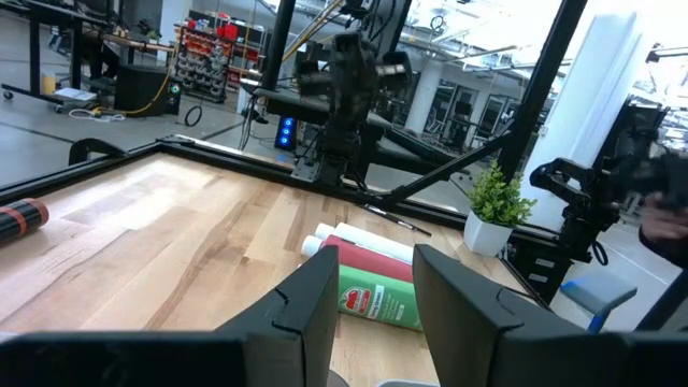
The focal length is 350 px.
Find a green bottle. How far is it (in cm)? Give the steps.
Position in the image: (376, 296)
Endpoints: (374, 320), (385, 277)
Size in pixels = √((385 - 374)² + (320 - 277)²) = 44 px
Real size ≈ 4.8 cm
Depth = focal length × real size / size in pixels = 350 × 4.8 / 44 = 38.2 cm
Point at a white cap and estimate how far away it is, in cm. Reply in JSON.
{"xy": [306, 246], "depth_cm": 46.7}
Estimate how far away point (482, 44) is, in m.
4.508
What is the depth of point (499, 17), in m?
4.341
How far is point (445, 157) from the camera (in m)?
1.200
